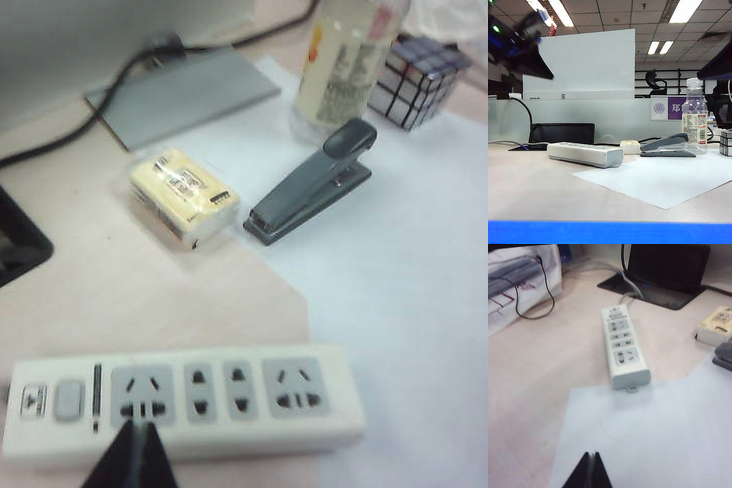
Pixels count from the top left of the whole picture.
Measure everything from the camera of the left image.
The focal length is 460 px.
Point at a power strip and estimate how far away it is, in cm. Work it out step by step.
Pixel: (181, 403)
Endpoints: (6, 415), (358, 394)
Span in the image = sqrt((358 - 6)^2 + (415 - 394)^2) = 353 px
Actual span ≈ 19.5 cm
Distance from the camera = focal length * actual span / span in the image = 460 * 19.5 / 353 = 25.4 cm
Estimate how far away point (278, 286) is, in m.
0.345
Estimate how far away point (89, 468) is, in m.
0.266
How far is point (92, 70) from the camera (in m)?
0.452
